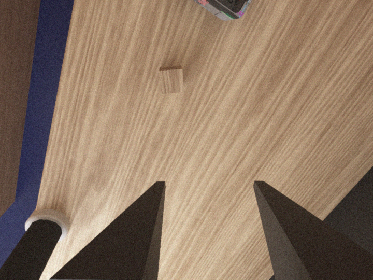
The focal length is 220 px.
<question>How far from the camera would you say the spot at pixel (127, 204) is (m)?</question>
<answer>0.503 m.</answer>
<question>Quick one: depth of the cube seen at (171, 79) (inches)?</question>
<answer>13.7 in.</answer>
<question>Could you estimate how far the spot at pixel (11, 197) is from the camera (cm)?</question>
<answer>117.6 cm.</answer>
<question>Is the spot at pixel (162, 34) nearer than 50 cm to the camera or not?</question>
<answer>Yep.</answer>
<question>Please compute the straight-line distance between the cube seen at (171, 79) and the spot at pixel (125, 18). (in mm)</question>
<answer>116 mm.</answer>
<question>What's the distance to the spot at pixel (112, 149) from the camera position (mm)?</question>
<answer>436 mm.</answer>
